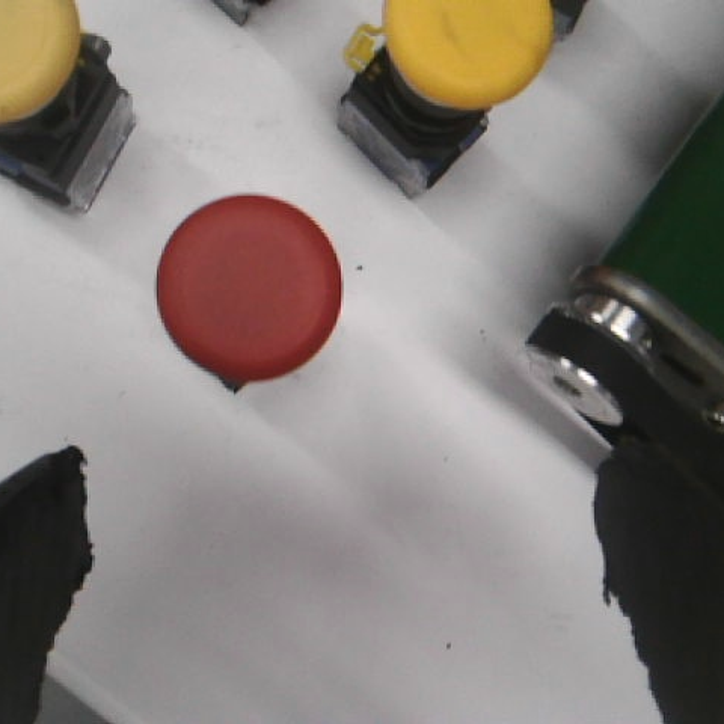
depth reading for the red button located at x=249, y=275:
15.1 cm.
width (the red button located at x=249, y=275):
3.8 cm.
